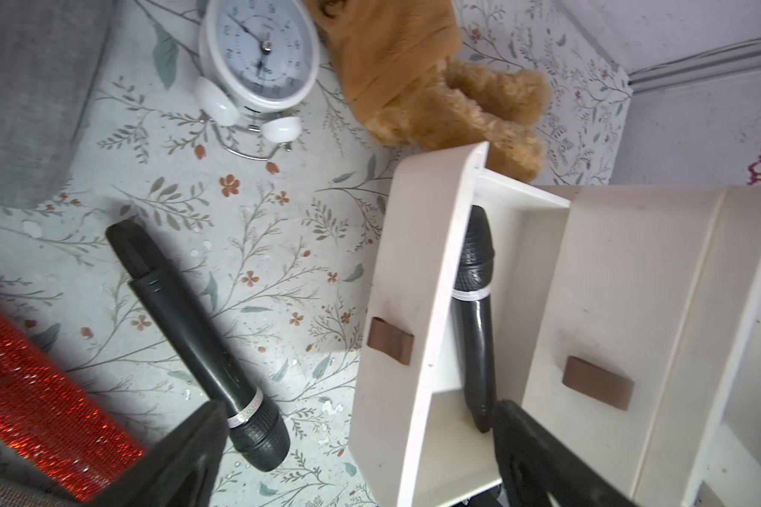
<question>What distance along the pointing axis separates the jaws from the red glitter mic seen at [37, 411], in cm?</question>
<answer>5.7</answer>
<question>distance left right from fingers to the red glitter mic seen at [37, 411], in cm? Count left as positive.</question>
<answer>20.9</answer>
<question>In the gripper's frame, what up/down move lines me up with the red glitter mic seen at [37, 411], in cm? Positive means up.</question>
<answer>-7.8</answer>
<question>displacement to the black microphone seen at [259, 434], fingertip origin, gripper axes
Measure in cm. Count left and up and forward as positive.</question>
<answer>9.7, -16.8, 10.2</answer>
